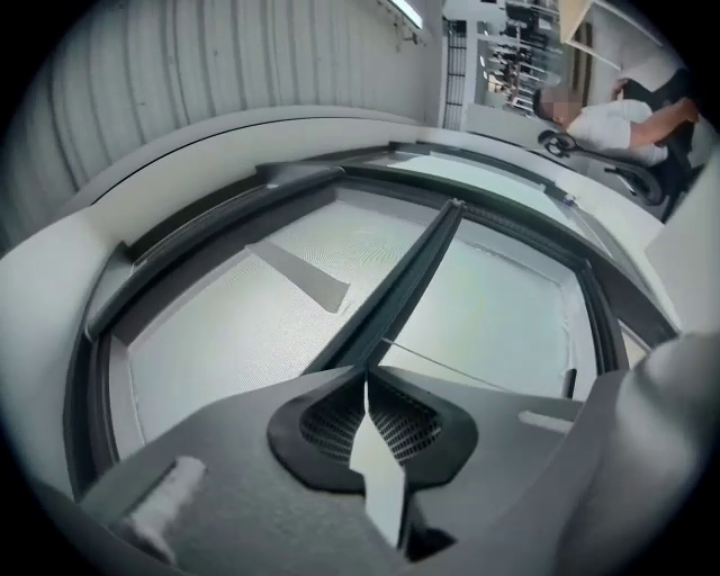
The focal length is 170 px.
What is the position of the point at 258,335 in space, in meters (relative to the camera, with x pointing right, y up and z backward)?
(-0.154, -0.080, -0.225)

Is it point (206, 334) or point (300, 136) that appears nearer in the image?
point (206, 334)

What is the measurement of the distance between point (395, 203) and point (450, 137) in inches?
114.24

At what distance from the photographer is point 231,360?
0.20m

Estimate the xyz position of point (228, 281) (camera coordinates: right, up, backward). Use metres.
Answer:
(-0.275, 0.001, -0.300)

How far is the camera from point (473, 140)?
6.028 ft

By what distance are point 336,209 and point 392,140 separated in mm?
2154

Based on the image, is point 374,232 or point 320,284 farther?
point 374,232

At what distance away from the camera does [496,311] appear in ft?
0.82

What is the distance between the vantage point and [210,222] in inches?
11.33

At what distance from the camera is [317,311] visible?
0.840 ft

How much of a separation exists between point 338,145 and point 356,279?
1.56 meters

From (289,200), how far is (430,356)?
0.48 m

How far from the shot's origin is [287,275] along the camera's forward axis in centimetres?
31.0

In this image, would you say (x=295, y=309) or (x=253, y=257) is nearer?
(x=295, y=309)

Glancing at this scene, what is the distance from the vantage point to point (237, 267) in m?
0.33

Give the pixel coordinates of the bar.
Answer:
(394, 294)

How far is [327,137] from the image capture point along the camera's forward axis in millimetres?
1140
